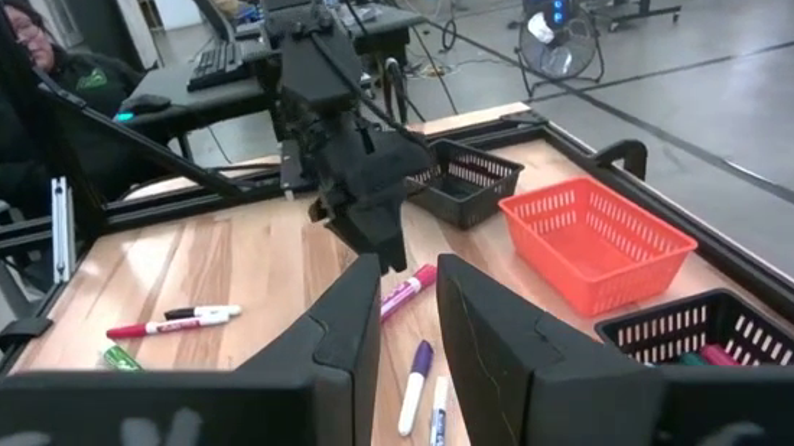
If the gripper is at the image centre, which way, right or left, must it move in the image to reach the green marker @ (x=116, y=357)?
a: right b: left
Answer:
b: left
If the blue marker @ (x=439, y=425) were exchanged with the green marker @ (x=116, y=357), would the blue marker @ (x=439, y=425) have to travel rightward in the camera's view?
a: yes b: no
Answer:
b: no
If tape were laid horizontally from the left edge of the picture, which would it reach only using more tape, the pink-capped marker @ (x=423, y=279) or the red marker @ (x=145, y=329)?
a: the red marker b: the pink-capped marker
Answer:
b: the pink-capped marker
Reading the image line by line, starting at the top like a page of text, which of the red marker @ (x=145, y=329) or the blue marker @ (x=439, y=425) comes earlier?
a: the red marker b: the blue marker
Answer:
a: the red marker
